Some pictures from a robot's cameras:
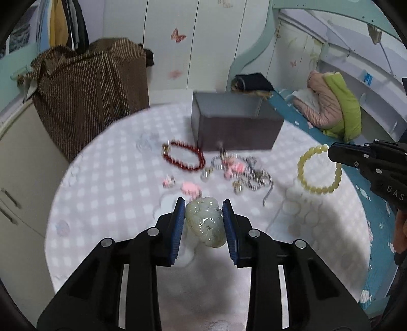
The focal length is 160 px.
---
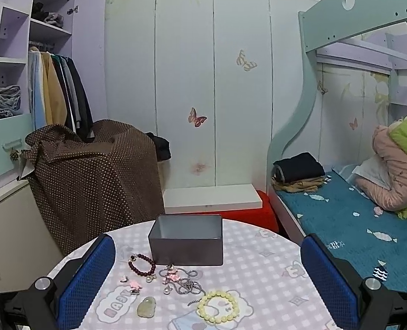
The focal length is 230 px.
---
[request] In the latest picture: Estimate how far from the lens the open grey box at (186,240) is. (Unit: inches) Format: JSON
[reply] {"estimate_in": 16.1}
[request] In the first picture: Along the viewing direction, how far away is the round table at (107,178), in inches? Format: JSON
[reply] {"estimate_in": 7.5}
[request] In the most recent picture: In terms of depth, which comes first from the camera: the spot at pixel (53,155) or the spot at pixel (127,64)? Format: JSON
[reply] {"estimate": "spot at pixel (53,155)"}
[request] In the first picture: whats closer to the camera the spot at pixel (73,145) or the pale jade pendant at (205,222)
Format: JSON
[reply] {"estimate": "pale jade pendant at (205,222)"}
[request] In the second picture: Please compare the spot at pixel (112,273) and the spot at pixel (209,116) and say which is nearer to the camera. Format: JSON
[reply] {"estimate": "spot at pixel (112,273)"}
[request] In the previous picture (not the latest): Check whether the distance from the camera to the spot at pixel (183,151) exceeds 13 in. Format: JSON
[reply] {"estimate": false}
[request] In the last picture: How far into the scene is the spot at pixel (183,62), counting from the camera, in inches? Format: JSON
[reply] {"estimate_in": 55.7}
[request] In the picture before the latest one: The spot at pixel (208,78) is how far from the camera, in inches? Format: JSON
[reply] {"estimate_in": 49.4}
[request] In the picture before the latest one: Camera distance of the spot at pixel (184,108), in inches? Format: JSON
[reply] {"estimate_in": 13.5}
